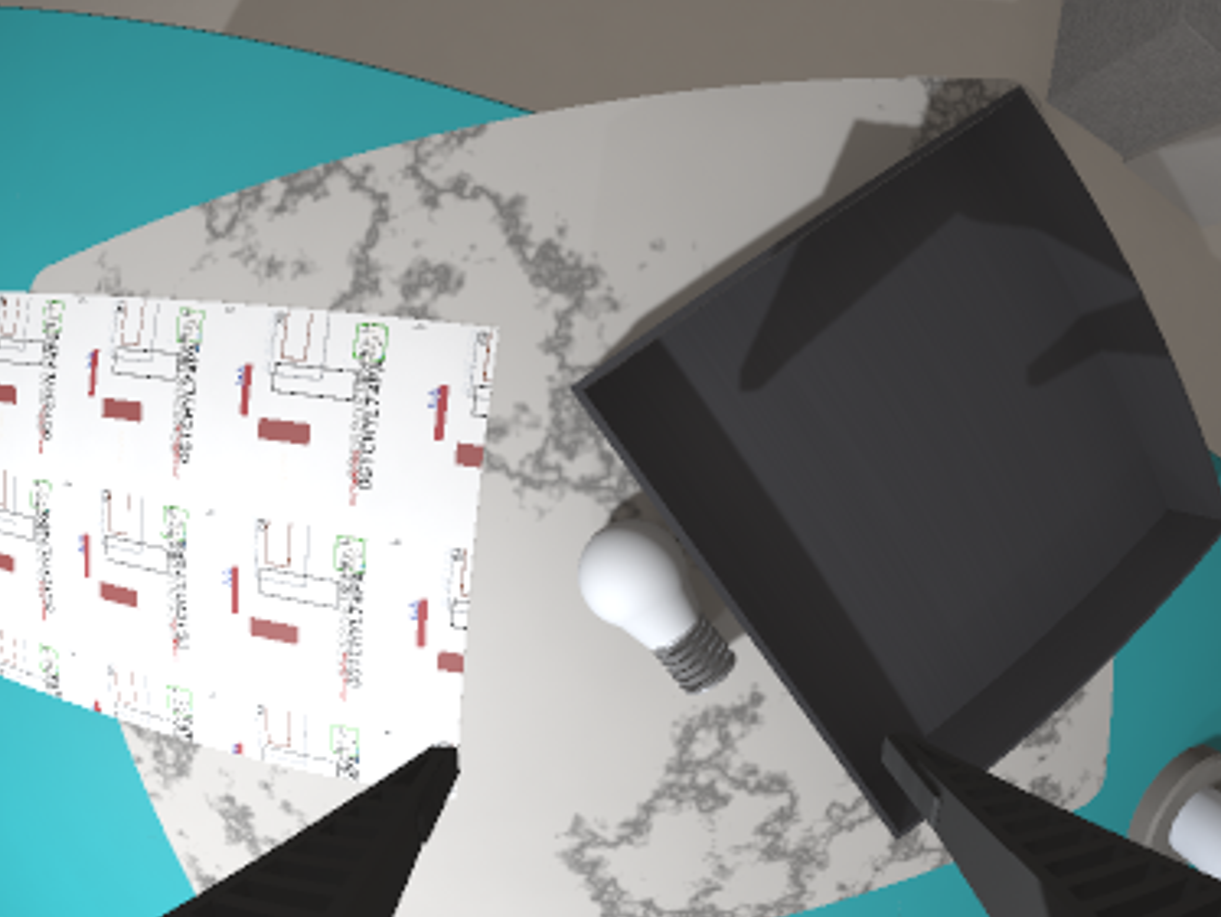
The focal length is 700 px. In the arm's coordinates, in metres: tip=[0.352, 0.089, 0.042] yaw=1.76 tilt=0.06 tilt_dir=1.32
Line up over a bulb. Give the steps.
Bulb: at (654, 602)
Going straight down, the gripper lands at: (635, 609)
Offset right in the image ≈ 0.007 m
Offset up in the image ≈ 0.003 m
Image right, in the arm's axes = (cos(yaw), sin(yaw)) = (cos(1.76), sin(1.76)) = (-0.188, 0.982)
Image up, in the arm's axes = (-sin(yaw), cos(yaw)) = (-0.982, -0.188)
Move = offset right × image right + offset up × image up = 0.007 × (-0.188, 0.982) + 0.003 × (-0.982, -0.188) = (-0.004, 0.006) m
Goal = tip + move = (0.352, 0.089) + (-0.004, 0.006) = (0.348, 0.095) m
Length of the move = √((-0.004)² + 0.006²) = 0.007 m
Already lined up (within 0.02 m)? 0.007 < 0.02, so yes
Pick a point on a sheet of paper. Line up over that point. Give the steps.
Sheet of paper: at (230, 520)
Going straight down, the gripper lands at: (635, 609)
Offset right in the image ≈ -0.174 m
Offset up in the image ≈ 0.026 m
Image right, in the arm's axes = (cos(yaw), sin(yaw)) = (cos(1.76), sin(1.76)) = (-0.188, 0.982)
Image up, in the arm's axes = (-sin(yaw), cos(yaw)) = (-0.982, -0.188)
Move = offset right × image right + offset up × image up = -0.174 × (-0.188, 0.982) + 0.026 × (-0.982, -0.188) = (0.007, -0.176) m
Goal = tip + move = (0.352, 0.089) + (0.007, -0.176) = (0.359, -0.087) m
Length of the move = √(0.007² + (-0.176)²) = 0.176 m
Already lined up (within 0.02 m)? 0.176 ≥ 0.02, so no
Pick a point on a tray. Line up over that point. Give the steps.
Tray: at (925, 448)
Going straight down, the gripper lands at: (635, 609)
Offset right in the image ≈ 0.130 m
Offset up in the image ≈ 0.055 m
Image right, in the arm's axes = (cos(yaw), sin(yaw)) = (cos(1.76), sin(1.76)) = (-0.188, 0.982)
Image up, in the arm's axes = (-sin(yaw), cos(yaw)) = (-0.982, -0.188)
Move = offset right × image right + offset up × image up = 0.130 × (-0.188, 0.982) + 0.055 × (-0.982, -0.188) = (-0.078, 0.117) m
Goal = tip + move = (0.352, 0.089) + (-0.078, 0.117) = (0.274, 0.206) m
Length of the move = √((-0.078)² + 0.117²) = 0.141 m
Already lined up (within 0.02 m)? 0.141 ≥ 0.02, so no
